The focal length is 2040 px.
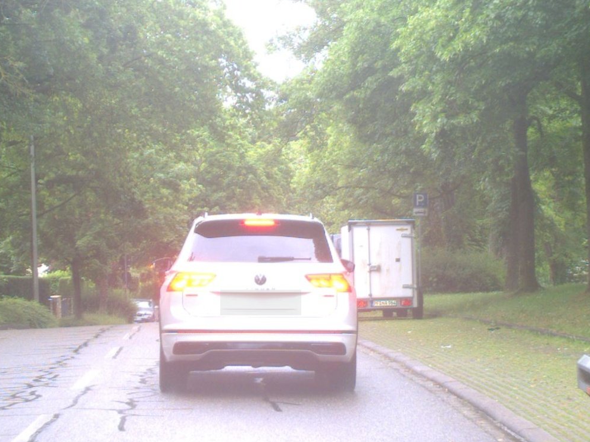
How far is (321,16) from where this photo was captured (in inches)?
2645

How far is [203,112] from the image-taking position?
2050 inches

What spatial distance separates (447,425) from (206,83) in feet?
117

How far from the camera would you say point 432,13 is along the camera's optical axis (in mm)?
34302

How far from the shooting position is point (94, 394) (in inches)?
730

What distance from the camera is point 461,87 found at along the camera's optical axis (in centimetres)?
2778

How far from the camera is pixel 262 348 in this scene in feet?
58.1

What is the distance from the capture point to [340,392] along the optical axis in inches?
720

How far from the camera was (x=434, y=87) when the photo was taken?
1097 inches

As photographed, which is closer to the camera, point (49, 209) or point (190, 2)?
point (190, 2)

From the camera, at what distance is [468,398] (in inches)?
725

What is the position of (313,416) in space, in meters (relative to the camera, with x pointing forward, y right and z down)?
(17.13, 0.15, 1.64)

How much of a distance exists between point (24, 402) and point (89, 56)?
108 ft

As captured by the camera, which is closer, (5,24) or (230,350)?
(230,350)

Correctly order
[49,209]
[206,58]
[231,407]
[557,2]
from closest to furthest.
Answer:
[231,407] < [557,2] < [206,58] < [49,209]

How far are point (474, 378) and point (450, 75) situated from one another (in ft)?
26.8

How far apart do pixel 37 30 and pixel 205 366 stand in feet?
100

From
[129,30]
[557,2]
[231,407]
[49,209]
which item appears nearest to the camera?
[231,407]

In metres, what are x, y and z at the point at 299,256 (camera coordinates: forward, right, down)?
(17.73, 0.04, 0.31)

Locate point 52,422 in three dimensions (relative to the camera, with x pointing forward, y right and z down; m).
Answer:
(15.61, -1.85, 1.53)

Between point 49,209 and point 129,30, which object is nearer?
point 129,30

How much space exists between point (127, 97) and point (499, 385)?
139 feet

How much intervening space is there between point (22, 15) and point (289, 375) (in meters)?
30.5
